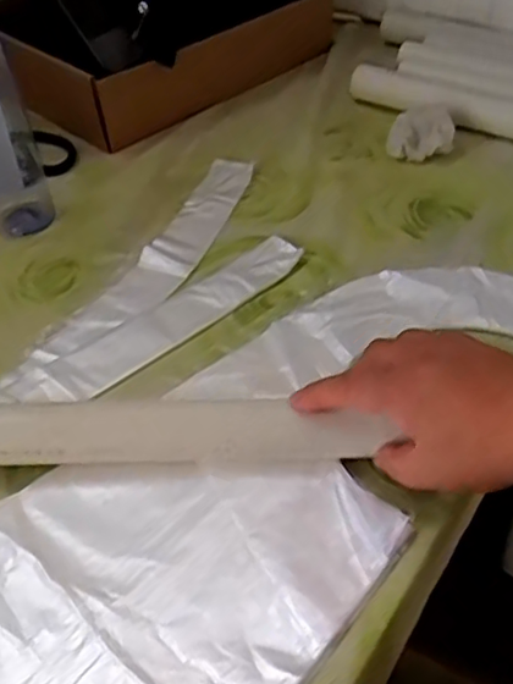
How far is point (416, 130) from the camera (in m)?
0.724
